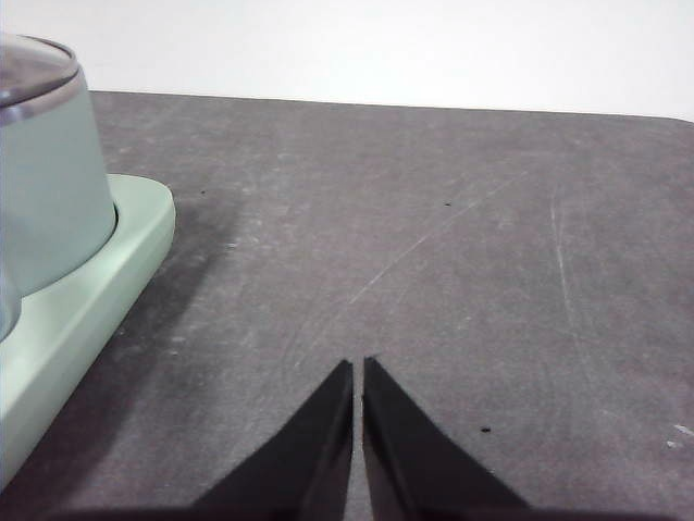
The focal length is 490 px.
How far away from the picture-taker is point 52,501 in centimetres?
21.3

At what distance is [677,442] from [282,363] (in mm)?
211

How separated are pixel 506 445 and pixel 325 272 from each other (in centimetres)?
17.0

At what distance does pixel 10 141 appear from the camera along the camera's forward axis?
0.210 m

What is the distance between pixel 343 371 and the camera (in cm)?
11.4

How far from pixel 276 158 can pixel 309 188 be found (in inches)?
3.17

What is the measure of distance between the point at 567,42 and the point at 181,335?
608 millimetres

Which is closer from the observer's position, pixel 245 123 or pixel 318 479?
pixel 318 479

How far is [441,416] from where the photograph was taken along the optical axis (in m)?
0.256

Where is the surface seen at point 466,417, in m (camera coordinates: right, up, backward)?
(0.062, -0.082, -0.257)

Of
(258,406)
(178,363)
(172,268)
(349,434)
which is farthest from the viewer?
(172,268)

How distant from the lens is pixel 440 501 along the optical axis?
67 mm

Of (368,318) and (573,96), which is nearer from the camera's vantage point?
(368,318)

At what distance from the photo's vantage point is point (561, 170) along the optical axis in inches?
20.61

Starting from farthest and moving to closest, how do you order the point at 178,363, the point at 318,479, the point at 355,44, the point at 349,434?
1. the point at 355,44
2. the point at 178,363
3. the point at 349,434
4. the point at 318,479

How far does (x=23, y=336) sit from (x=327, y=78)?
0.554 meters

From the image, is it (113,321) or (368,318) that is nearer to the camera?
(113,321)

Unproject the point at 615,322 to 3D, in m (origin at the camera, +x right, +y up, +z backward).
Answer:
(0.176, -0.041, -0.322)

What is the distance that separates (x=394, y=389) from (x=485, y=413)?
17.6 cm

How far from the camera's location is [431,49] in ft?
2.132

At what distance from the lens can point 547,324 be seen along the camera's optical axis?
0.318 m

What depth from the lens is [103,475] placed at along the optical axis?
22.5 centimetres

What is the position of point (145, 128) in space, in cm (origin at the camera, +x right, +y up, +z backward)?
(-23.6, 15.5, -58.2)
